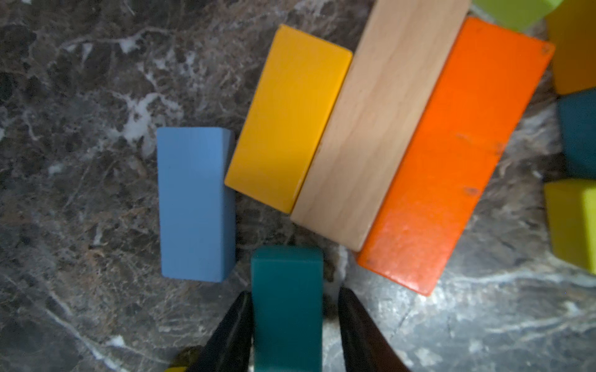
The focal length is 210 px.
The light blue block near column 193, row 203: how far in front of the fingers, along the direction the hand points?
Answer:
About 10 millimeters
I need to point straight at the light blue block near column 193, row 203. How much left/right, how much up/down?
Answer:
41 millimeters left, then 42 millimeters up
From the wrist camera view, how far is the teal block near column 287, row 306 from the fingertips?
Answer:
About 12 millimeters
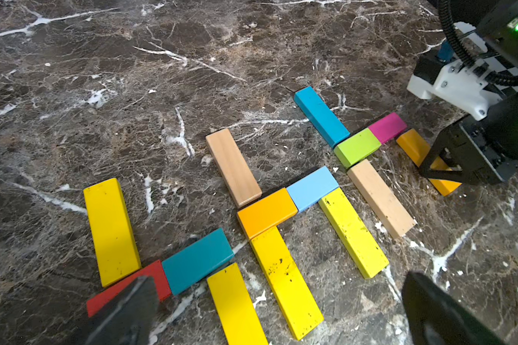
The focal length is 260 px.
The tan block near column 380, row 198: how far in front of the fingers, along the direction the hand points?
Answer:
About 181 millimeters
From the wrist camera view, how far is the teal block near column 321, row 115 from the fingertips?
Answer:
About 278 millimeters
